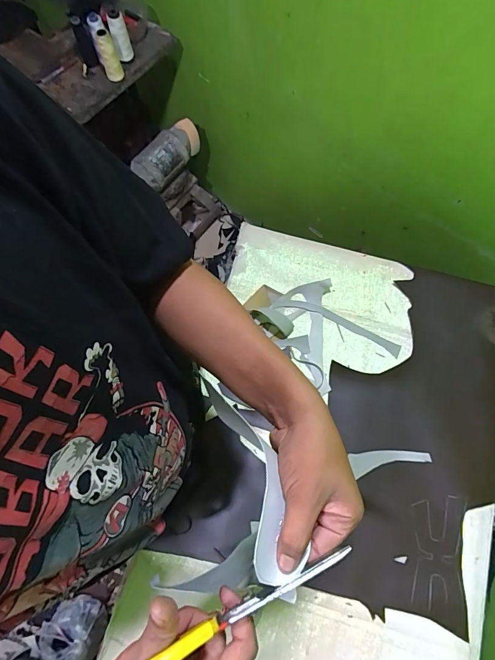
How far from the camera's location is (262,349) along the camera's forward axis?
0.36 metres

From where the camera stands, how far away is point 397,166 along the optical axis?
0.93 m

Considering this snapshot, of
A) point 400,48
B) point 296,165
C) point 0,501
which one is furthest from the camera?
point 296,165

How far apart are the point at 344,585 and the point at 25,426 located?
24.42 inches

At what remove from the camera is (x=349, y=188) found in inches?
43.17

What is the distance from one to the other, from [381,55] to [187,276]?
818mm

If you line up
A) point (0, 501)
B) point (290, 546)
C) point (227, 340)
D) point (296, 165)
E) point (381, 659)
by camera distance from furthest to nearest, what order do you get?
point (296, 165)
point (381, 659)
point (227, 340)
point (290, 546)
point (0, 501)

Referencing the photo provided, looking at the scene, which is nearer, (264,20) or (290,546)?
(290,546)

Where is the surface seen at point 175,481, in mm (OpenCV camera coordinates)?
(-86, 179, 440)

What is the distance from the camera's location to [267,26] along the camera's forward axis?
924mm

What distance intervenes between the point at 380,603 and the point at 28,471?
2.100 feet

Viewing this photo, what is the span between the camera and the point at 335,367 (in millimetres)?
733

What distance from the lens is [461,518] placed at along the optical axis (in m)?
0.66

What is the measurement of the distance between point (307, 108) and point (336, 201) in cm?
27.7

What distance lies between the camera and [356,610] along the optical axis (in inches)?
24.63

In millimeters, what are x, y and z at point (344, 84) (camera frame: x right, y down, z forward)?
(247, -625, 943)

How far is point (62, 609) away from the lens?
1.11 m

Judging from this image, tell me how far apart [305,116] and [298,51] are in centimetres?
15.3

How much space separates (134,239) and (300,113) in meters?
0.90

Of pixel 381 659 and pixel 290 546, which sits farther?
pixel 381 659

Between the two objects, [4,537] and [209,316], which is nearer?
[4,537]

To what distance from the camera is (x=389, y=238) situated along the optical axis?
111.5 centimetres

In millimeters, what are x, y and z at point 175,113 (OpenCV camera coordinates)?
(-266, -804, 1376)
